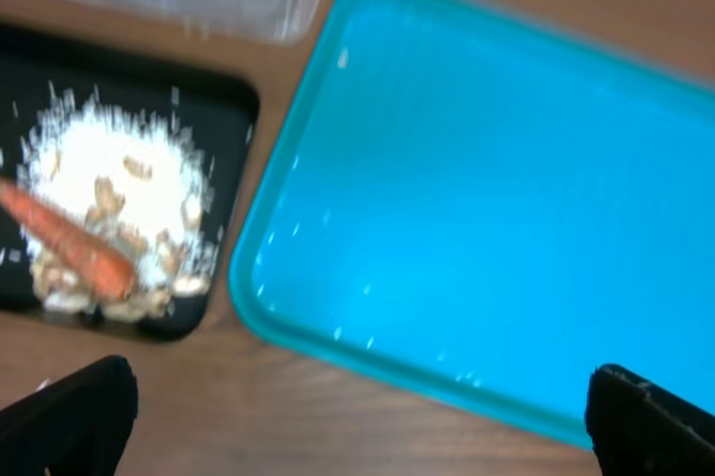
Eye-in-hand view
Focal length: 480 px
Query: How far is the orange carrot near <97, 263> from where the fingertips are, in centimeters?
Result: About 25.1 cm.
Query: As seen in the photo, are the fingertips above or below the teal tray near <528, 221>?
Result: Below.
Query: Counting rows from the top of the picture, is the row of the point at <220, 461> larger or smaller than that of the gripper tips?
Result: Larger.
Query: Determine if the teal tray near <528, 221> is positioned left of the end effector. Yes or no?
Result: No.
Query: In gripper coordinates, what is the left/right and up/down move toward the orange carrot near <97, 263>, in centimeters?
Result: 16.2 cm left, 8.1 cm down.
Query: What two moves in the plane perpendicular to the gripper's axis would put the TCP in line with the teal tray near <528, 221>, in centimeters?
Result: 12.7 cm right, 9.3 cm down.
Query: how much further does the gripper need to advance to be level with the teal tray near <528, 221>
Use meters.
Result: About 0.254 m.
